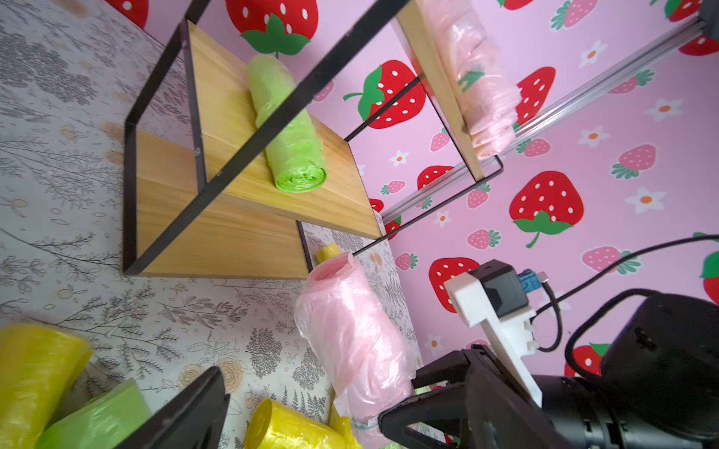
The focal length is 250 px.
If detections are sorted by top-left-origin y in ascending order, which comes first, the green roll at <296, 159> or the pink roll at <360, 348>?
the green roll
If the pink roll at <360, 348> and the yellow plastic roll at <281, 429> were slid sideways until both sat on one line of sight from the camera, which would block the view of the other, the pink roll at <360, 348> or the yellow plastic roll at <281, 429>?
the pink roll
If a cord tied at the lens exactly reached the yellow plastic roll at <281, 429>, would it be too short for the pink roll at <360, 348>?
no
